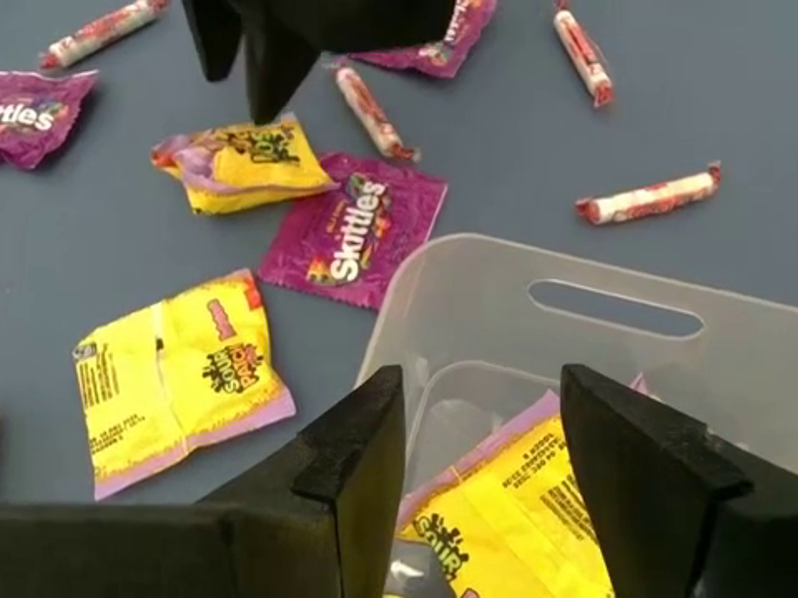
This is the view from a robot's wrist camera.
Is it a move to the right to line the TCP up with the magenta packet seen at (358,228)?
no
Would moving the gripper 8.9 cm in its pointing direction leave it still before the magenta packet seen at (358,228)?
yes
